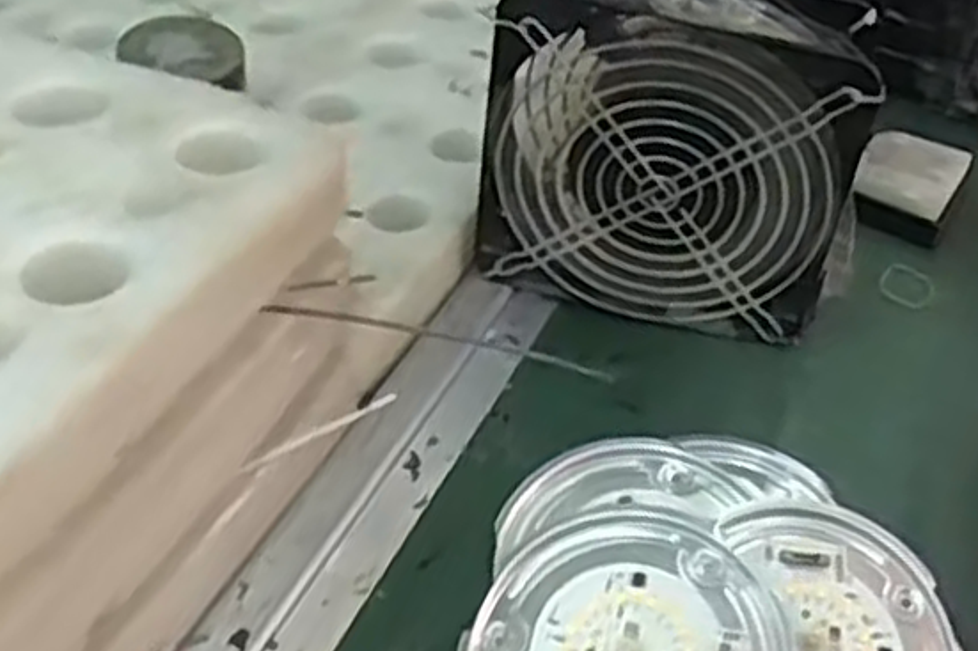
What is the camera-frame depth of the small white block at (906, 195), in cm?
60.1
